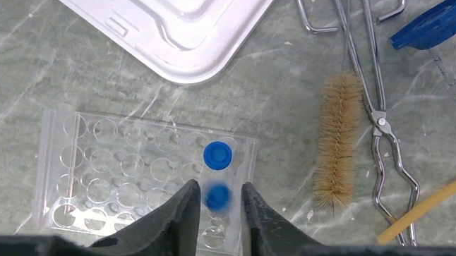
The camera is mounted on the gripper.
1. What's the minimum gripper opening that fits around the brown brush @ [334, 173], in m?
About 0.023 metres.
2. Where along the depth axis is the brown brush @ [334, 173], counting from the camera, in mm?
About 204 millimetres.
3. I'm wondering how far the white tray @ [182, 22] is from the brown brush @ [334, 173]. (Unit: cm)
About 14.3 centimetres.
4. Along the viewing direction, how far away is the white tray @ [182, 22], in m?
About 0.204 metres.
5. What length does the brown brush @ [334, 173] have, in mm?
About 92 millimetres.
